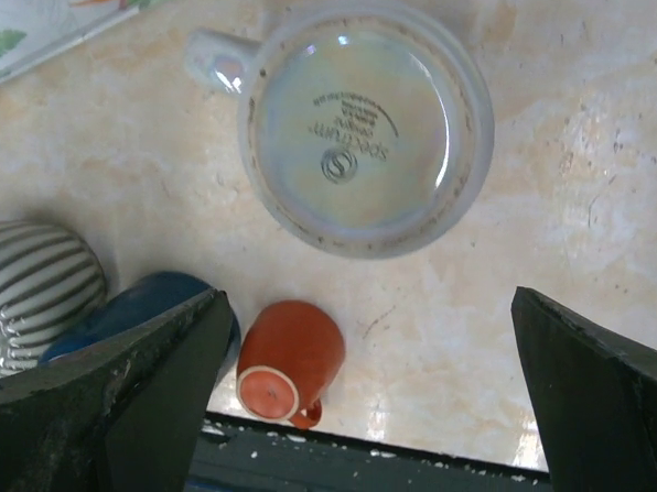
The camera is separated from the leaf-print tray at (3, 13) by 28 centimeters.
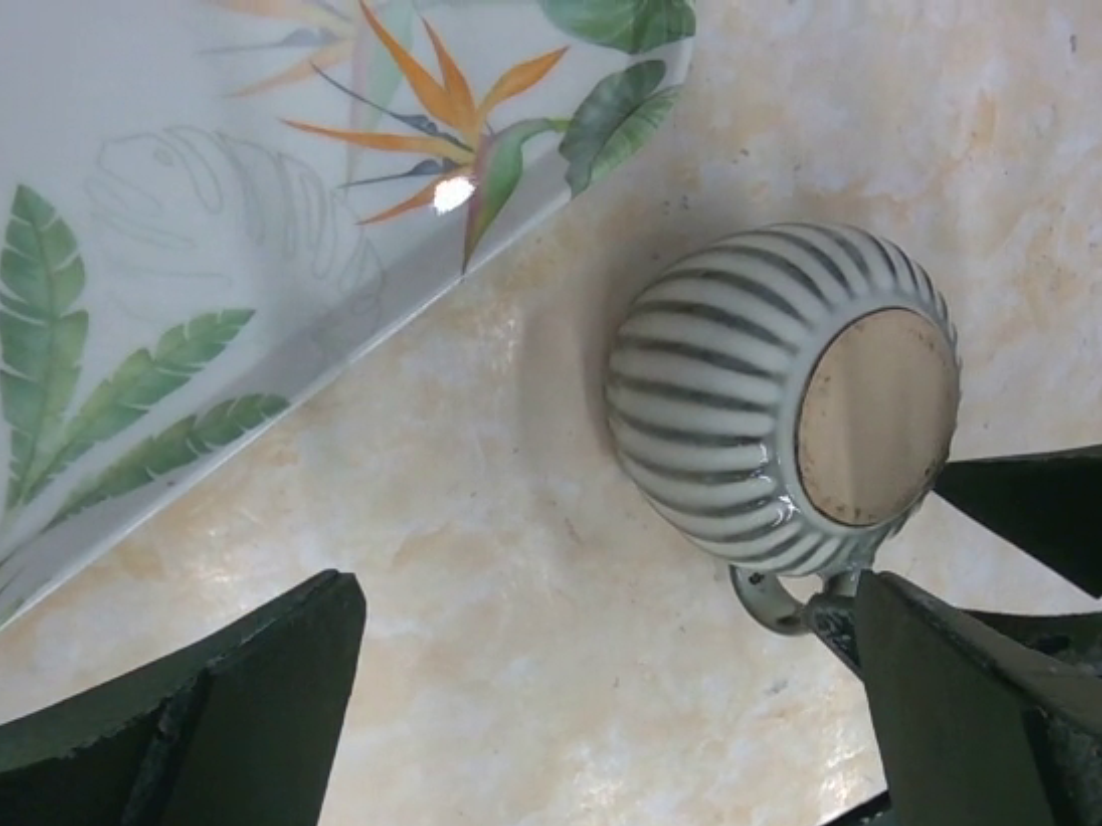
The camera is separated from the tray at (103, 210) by 20 centimeters.
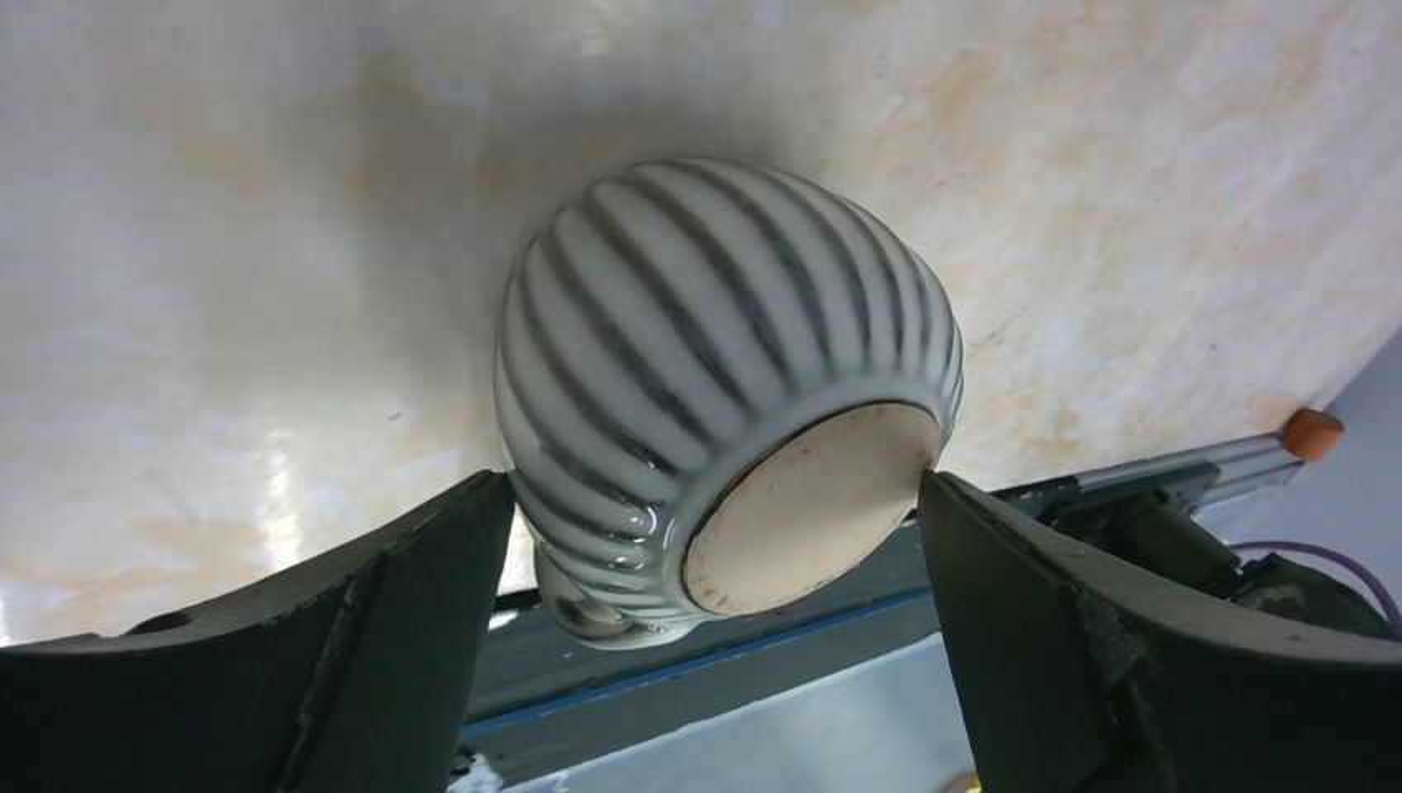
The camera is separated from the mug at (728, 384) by 12 centimeters.
